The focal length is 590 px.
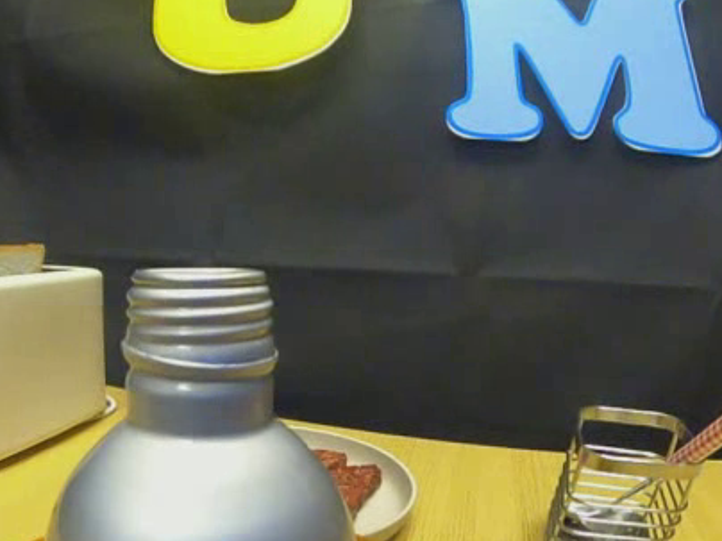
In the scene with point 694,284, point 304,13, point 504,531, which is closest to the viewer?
point 504,531

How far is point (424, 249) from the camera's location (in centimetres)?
62.5

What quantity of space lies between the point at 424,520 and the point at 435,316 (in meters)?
0.310

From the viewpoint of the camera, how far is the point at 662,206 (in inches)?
22.88

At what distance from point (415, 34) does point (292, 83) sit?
161mm

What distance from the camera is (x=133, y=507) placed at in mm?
84

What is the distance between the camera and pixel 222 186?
668 mm

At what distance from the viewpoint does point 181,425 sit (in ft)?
0.304

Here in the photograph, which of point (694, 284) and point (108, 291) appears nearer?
point (694, 284)

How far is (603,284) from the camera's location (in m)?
0.591

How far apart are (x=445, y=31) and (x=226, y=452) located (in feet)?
2.133

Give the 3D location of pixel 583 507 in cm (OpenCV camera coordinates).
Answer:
(13.7, 14.8, 29.5)

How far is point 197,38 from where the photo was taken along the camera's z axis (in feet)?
2.219

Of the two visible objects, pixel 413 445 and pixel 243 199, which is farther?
pixel 243 199

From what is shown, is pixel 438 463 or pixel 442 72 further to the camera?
pixel 442 72

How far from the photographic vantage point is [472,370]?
612 mm

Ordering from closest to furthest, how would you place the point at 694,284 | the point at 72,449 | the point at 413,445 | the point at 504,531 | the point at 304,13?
the point at 504,531, the point at 72,449, the point at 413,445, the point at 694,284, the point at 304,13

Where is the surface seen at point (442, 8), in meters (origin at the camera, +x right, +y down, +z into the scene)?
(0.115, -0.350, 0.625)

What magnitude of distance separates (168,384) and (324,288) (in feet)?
1.800

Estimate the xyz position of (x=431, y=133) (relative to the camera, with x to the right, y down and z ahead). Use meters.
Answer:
(0.083, -0.171, 0.627)

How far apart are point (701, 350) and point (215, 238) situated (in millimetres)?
580

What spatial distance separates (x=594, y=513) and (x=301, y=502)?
271 millimetres

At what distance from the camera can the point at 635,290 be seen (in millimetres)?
585
